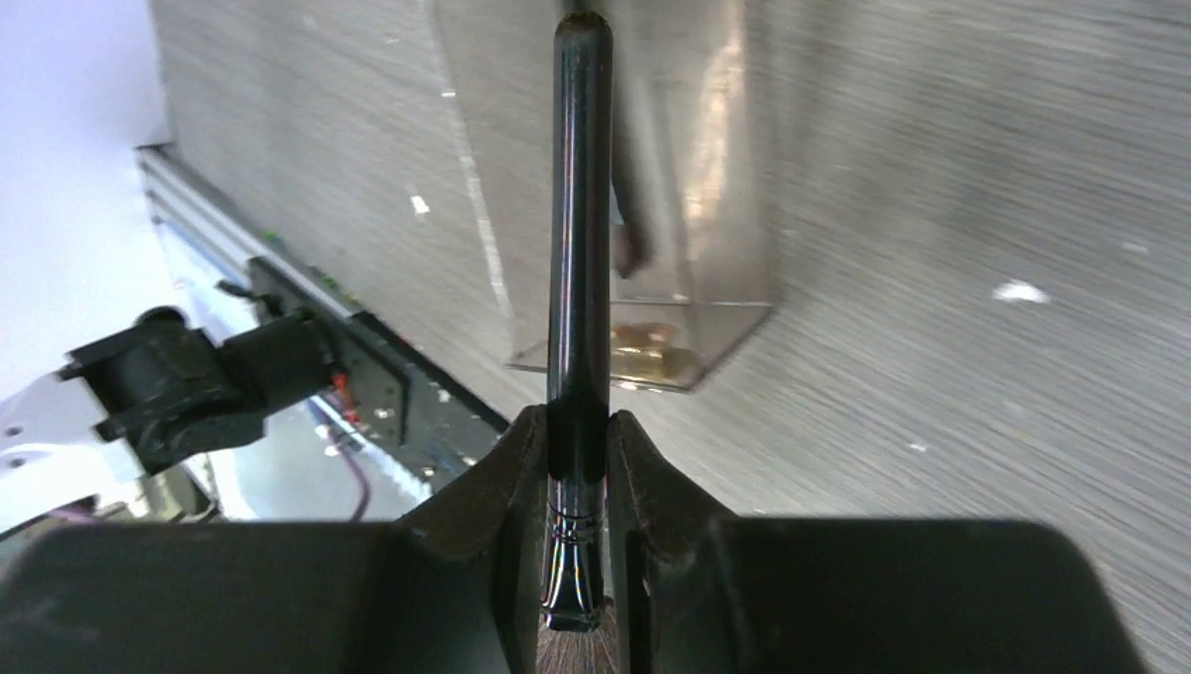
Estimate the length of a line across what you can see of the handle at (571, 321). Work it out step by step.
Physical size ≈ 1.3 cm
Endpoints: (549, 321), (608, 322)
Size in the image = √((608 − 549)² + (322 − 321)²) = 59 px
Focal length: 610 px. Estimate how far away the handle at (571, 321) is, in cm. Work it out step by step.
Depth = focal length × physical size / size in the image = 610 × 1.3 / 59 = 13.4 cm
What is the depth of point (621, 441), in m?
0.114
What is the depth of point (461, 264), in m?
0.334
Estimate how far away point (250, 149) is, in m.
0.437
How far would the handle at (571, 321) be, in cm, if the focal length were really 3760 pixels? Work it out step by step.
Depth = focal length × physical size / size in the image = 3760 × 1.3 / 59 = 82.8 cm
